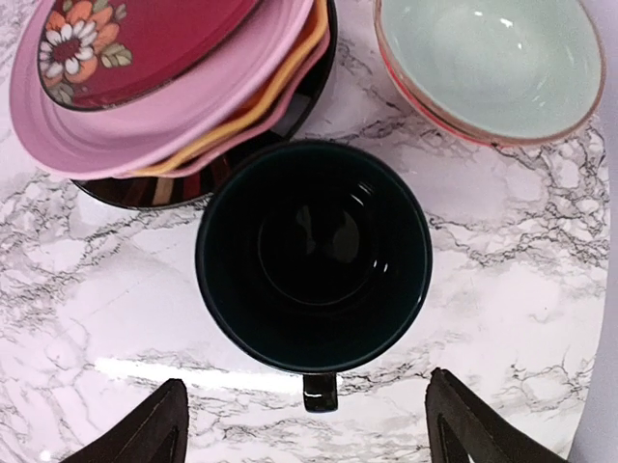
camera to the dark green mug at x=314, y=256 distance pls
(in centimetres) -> 19.4 centimetres
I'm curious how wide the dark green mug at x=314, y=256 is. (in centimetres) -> 8.8 centimetres
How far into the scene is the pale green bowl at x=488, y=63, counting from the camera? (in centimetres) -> 14.4 centimetres
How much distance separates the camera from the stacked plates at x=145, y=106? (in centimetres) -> 13.1 centimetres
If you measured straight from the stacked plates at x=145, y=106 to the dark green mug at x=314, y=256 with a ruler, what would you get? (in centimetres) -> 12.2 centimetres
